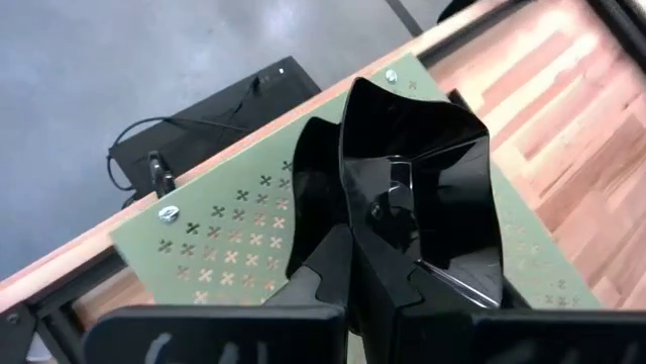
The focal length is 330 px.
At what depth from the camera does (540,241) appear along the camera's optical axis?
233mm

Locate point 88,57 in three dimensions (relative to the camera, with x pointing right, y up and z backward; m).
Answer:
(-0.845, 0.455, -1.155)

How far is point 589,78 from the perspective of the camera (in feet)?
1.710

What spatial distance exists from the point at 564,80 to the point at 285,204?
0.534m

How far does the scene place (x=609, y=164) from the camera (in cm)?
48.7

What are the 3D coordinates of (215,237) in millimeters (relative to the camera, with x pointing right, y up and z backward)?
(-59, -28, -178)

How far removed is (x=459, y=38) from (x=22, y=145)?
4.285 feet

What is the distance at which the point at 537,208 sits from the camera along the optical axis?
1.418 feet

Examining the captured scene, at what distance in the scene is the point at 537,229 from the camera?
235mm

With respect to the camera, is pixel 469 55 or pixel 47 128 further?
pixel 47 128

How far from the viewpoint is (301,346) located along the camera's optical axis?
3.6cm

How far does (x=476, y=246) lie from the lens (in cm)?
14.4

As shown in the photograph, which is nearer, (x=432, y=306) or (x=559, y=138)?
(x=432, y=306)

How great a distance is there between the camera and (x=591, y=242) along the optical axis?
0.443m

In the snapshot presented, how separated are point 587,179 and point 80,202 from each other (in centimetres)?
130.6

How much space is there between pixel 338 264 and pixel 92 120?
1.331 meters

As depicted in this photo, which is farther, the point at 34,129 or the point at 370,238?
the point at 34,129
